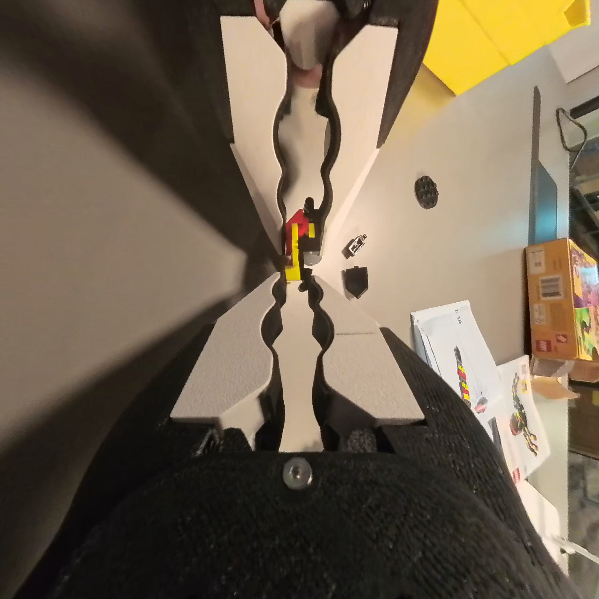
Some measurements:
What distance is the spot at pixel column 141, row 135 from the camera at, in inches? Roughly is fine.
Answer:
approx. 5 inches
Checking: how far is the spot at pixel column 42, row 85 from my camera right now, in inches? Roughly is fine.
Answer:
approx. 4 inches
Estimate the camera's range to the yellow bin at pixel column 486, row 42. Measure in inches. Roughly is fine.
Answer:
approx. 9 inches
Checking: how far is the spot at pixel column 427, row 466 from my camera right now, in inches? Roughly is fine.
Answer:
approx. 2 inches
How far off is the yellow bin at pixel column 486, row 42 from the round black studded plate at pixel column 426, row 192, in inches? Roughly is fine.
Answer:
approx. 6 inches
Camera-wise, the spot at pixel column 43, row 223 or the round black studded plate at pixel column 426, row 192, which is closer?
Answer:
the spot at pixel column 43, row 223
